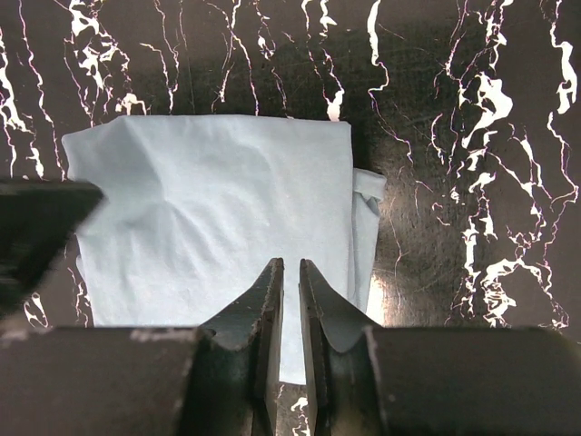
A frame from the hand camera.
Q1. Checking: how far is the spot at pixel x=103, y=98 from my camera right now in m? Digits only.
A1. 0.331

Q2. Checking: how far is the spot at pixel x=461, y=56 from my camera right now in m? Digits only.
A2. 0.278

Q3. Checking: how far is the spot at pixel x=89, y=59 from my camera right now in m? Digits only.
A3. 0.327

